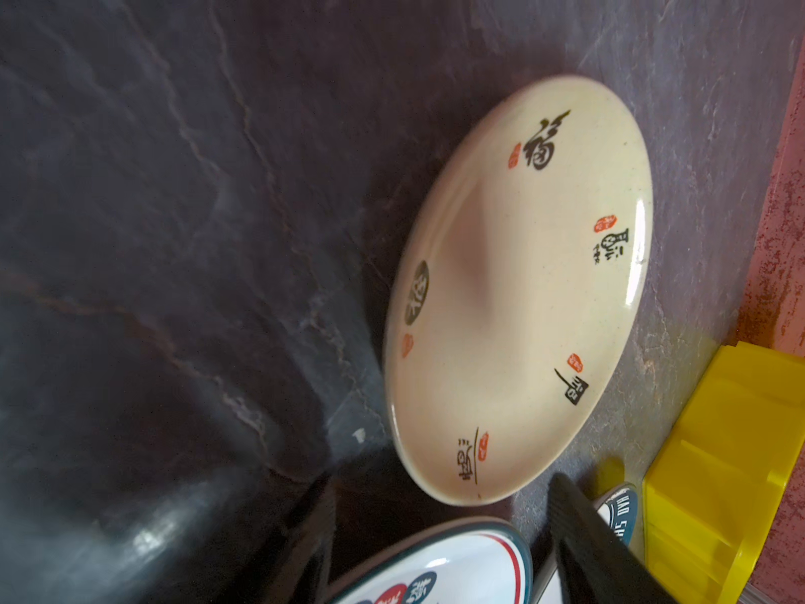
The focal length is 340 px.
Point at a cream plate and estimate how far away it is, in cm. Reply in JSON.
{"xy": [517, 288], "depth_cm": 13.3}
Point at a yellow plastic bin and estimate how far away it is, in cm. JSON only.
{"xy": [715, 481], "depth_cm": 34.0}
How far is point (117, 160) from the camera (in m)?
0.061
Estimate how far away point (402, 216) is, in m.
0.100
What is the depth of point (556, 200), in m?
0.129
